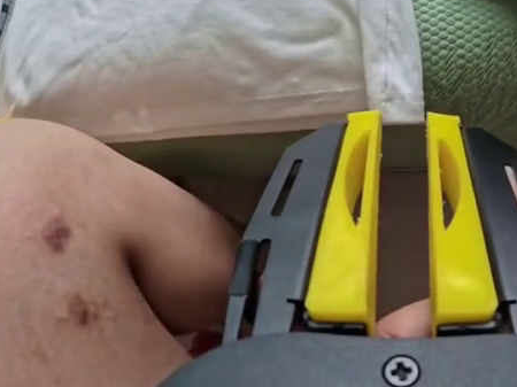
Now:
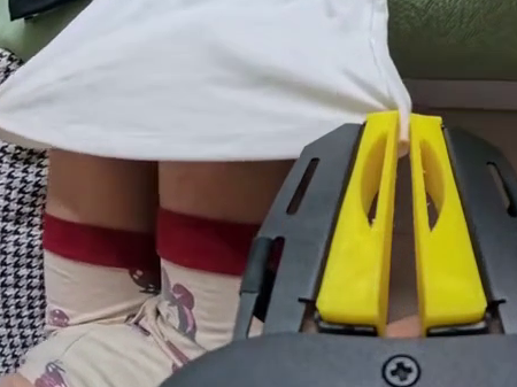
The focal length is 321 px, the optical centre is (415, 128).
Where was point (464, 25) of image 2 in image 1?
[504, 109]
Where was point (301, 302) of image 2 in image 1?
on the gripper
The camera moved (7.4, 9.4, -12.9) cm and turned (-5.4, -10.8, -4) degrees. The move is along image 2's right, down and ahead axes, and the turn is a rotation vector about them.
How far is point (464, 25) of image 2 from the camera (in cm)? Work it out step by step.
Match in image 1: (504, 109)
Lens distortion: small
Without the rotation = (504, 109) rotated by (5.4, 10.8, 4) degrees = (577, 85)
Disparity in x = 577 − 464 = 113 px
Pixels from centre = 577 − 415 = 162 px
Depth = (focal length × move right − pixels from centre × move ahead) ÷ disparity = (321 × 7.4 − 162 × (-12.9)) ÷ 113 = (2375.4 − (-2089.8)) ÷ 113 = 4465.2 ÷ 113 = 39.5 cm
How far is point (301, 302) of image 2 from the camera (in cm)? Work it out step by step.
Match in image 1: it moves with the camera, so can't triangulate
Depth ≈ 6.1 cm
